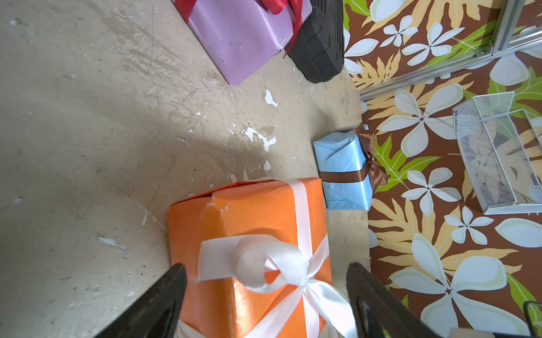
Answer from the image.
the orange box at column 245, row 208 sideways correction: 1.5 cm to the left.
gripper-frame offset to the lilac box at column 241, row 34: 2.6 cm to the left, then 11.1 cm up, then 14.5 cm forward.
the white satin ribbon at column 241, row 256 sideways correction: 1.6 cm to the left.
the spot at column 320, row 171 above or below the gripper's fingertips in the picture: Above.
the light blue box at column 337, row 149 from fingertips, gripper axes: 12.4 cm to the right, then 4.1 cm down, then 26.0 cm forward.
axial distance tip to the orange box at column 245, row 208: 3.2 cm.
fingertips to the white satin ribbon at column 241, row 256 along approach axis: 1.0 cm.
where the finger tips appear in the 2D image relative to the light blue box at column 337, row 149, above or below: Below.
